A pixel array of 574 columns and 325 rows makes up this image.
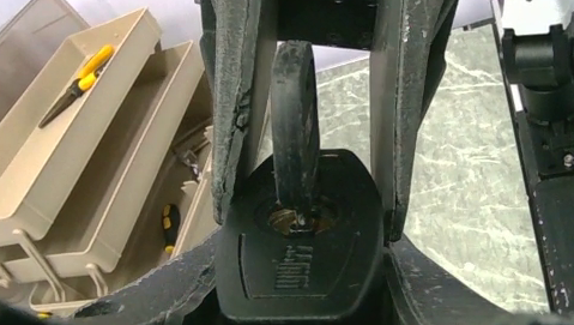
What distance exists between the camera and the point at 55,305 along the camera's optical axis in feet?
2.141

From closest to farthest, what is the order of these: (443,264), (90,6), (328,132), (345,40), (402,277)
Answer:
(402,277) → (345,40) → (443,264) → (328,132) → (90,6)

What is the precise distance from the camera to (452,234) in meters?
0.579

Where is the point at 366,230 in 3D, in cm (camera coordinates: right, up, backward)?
(1.4, -1.2, -8.9)

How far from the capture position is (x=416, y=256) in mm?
101

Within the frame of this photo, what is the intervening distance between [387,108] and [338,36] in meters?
0.065

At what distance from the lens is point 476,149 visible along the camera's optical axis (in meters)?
0.641

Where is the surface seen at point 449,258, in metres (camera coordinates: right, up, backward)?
(0.182, -0.107, -0.562)

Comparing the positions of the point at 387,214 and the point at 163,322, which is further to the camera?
the point at 387,214

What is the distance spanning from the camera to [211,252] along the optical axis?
0.104m

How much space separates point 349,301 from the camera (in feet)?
0.240

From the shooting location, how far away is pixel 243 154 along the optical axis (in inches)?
4.17

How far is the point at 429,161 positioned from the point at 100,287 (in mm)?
427

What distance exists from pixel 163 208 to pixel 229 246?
75.3 cm

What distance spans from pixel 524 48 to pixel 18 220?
548 millimetres

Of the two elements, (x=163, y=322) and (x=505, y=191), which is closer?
(x=163, y=322)

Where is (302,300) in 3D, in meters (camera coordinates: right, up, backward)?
(0.002, -0.020, -0.074)

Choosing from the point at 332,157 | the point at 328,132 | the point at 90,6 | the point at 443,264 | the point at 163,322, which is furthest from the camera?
the point at 90,6

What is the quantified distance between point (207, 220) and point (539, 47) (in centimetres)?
43.8

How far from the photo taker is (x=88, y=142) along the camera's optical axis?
0.646m

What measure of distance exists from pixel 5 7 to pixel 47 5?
0.090 m

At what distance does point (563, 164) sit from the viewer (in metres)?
0.552

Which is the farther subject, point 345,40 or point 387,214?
point 345,40
